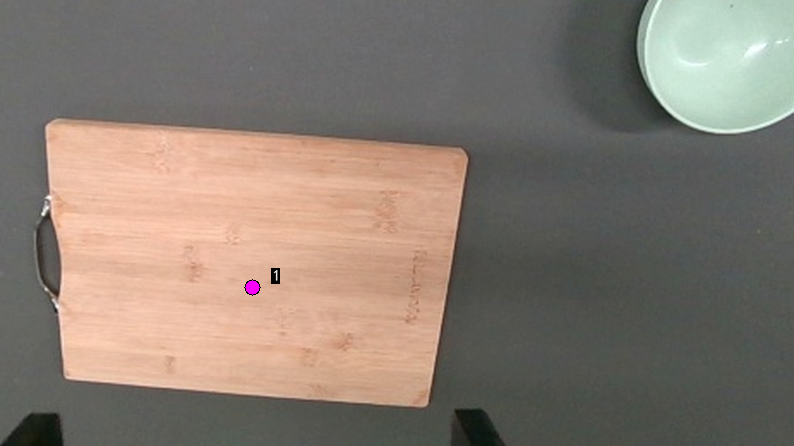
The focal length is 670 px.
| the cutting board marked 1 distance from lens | 22in |
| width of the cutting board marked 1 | 13in |
